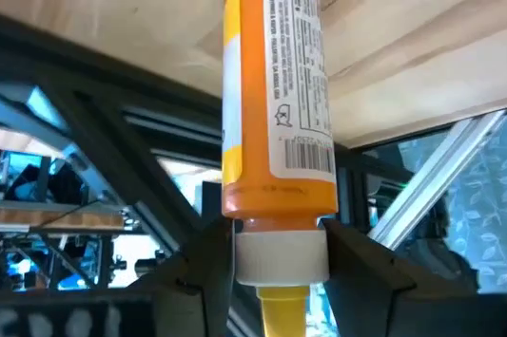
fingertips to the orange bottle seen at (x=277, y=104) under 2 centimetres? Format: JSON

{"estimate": false}

